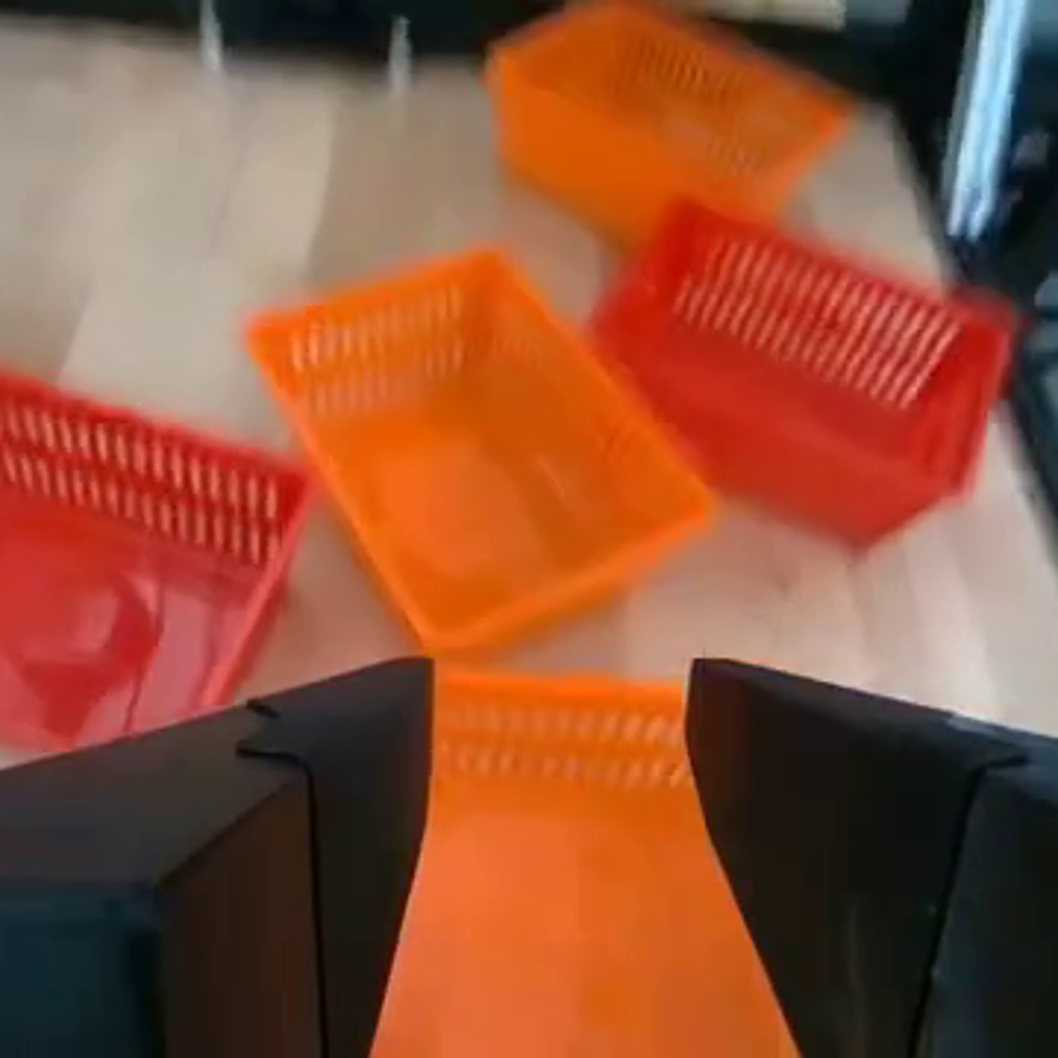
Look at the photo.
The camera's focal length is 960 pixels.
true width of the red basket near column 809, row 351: 163 millimetres
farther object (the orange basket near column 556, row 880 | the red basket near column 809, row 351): the red basket
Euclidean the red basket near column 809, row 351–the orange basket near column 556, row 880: 272 millimetres
